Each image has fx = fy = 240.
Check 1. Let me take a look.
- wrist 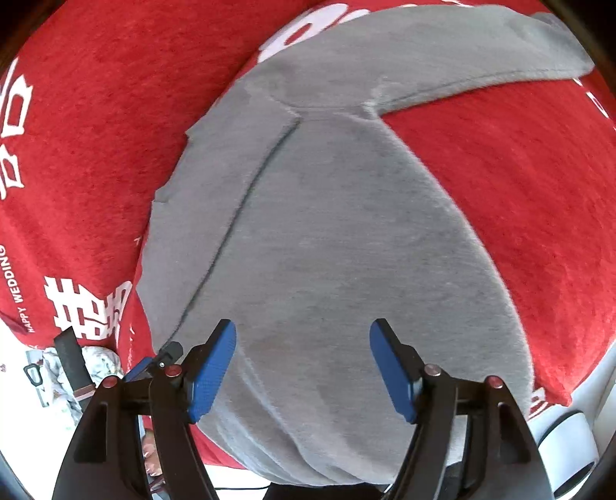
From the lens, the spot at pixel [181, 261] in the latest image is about 26.3 cm away.
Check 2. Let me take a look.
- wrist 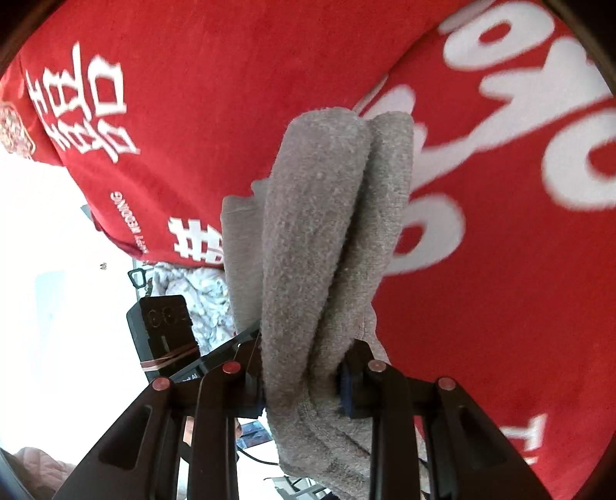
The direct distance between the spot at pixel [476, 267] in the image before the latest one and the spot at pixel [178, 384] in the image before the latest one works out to 15.5 cm.
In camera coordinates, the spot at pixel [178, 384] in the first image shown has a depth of 6.7 cm.
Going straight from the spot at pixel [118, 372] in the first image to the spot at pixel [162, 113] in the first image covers 82.5 cm.
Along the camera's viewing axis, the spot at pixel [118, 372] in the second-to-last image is 58.1 cm out.
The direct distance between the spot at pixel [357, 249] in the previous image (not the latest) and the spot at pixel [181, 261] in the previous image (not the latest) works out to 21.5 cm.
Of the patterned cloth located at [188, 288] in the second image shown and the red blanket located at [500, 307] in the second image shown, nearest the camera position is the red blanket.
